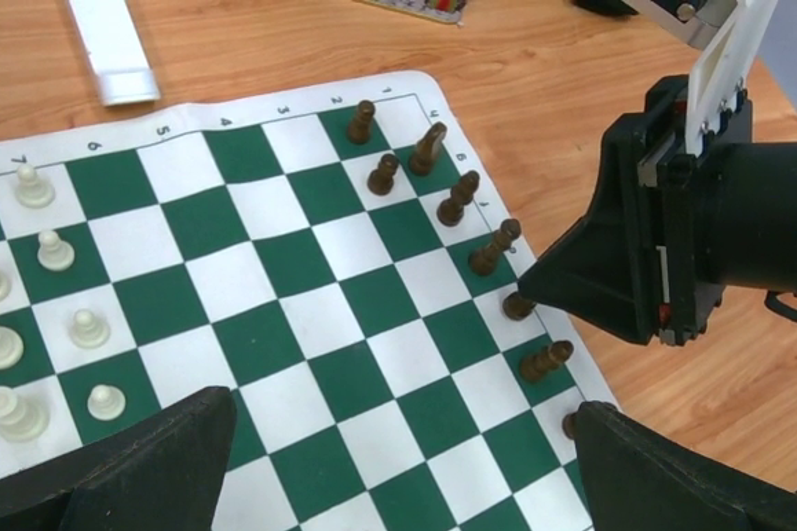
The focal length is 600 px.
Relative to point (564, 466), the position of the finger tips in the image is higher.
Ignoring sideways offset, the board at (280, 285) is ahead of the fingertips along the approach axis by 0.147 m.
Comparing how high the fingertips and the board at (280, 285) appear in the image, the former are lower.
